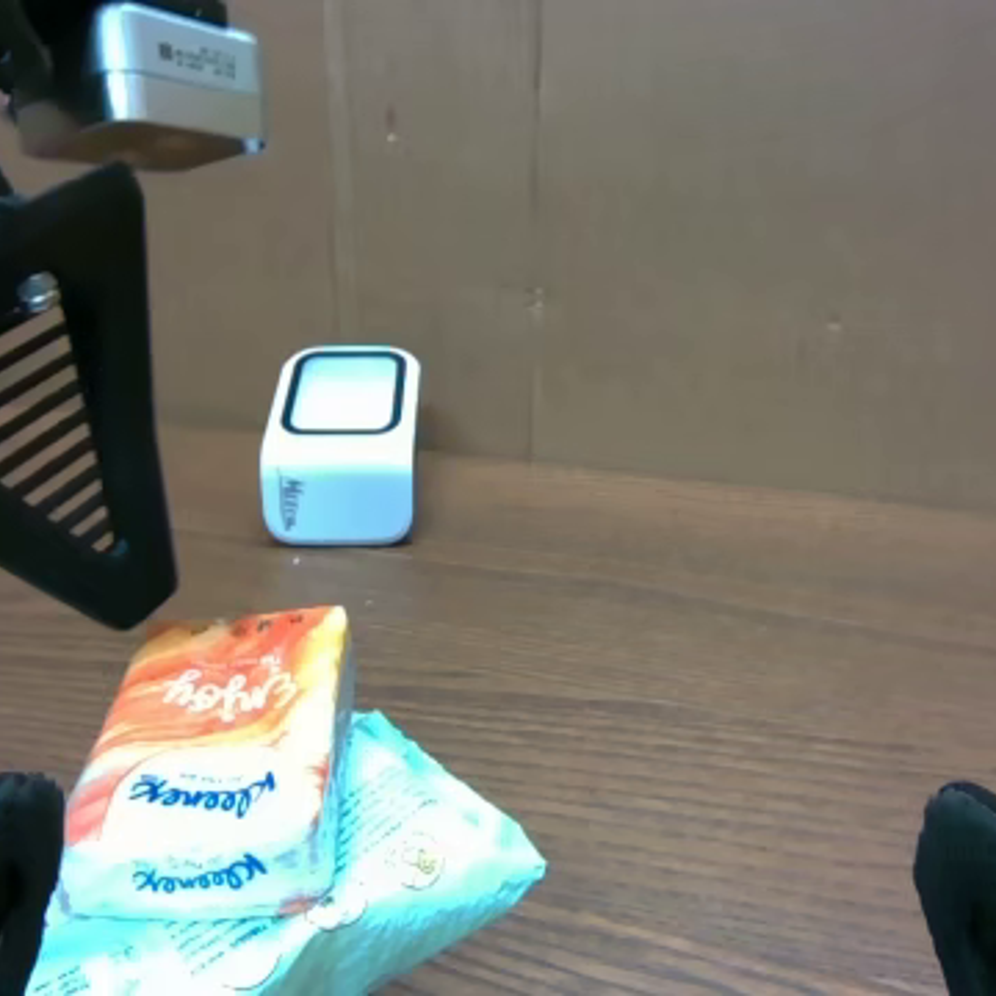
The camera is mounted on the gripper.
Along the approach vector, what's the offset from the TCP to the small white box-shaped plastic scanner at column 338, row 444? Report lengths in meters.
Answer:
about 0.415 m
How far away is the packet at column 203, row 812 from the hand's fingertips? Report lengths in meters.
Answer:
about 0.100 m
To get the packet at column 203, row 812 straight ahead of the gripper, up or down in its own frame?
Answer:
down
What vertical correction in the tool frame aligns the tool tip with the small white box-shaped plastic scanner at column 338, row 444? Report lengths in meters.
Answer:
down: 0.119 m
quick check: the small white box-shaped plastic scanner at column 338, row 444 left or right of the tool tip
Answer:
left
